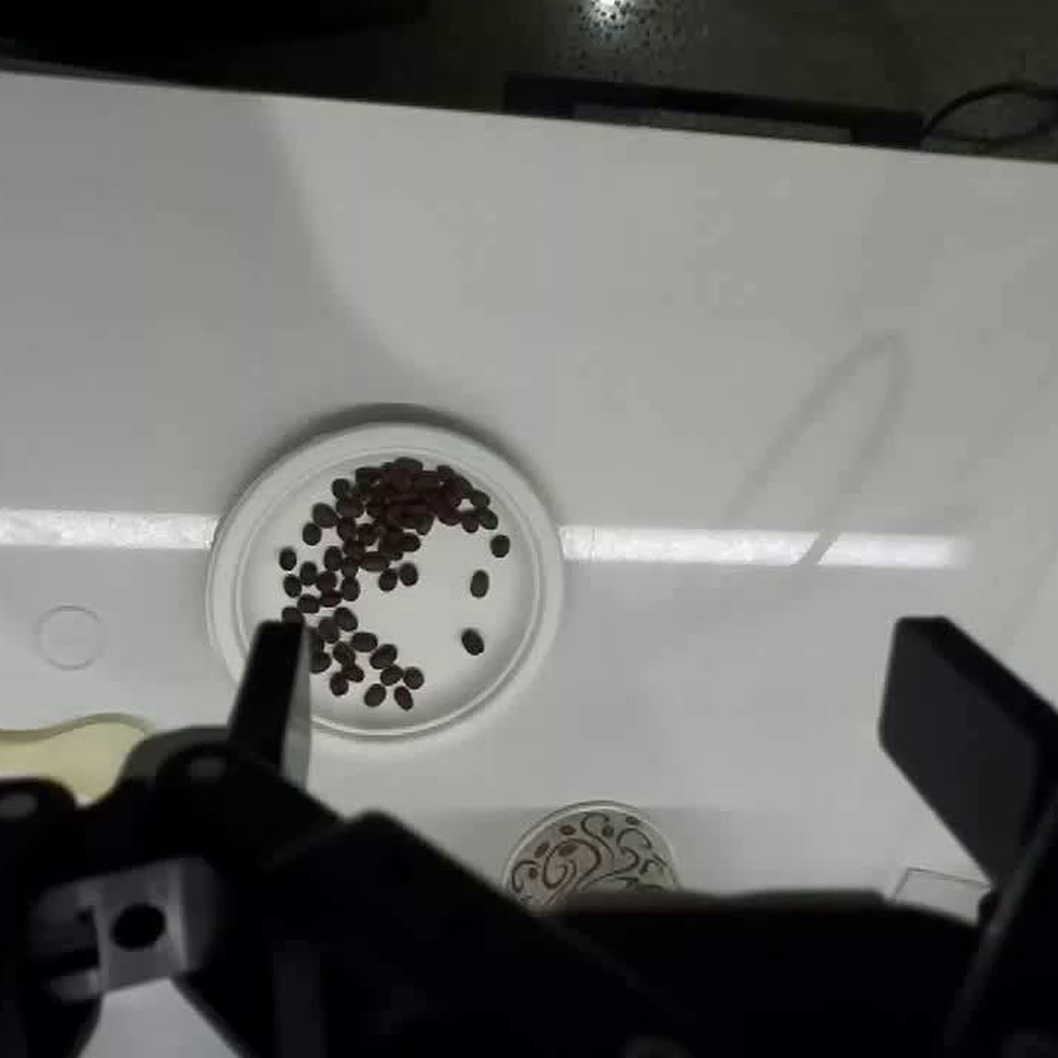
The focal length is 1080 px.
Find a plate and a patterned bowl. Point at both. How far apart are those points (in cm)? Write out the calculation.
Plate: pixel (420, 614), depth: about 46.9 cm
Patterned bowl: pixel (589, 850), depth: about 48.6 cm
Offset across the image: about 13.2 cm
Depth offset = 48.6 - 46.9 = 1.7 cm
Straight-line distance = sqrt(offset across the image^2 + depth offset^2) = sqrt(13.2^2 + 1.7^2) = 13.3 cm
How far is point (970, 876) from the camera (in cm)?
56.1
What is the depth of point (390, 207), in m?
0.416
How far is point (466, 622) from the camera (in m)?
0.473
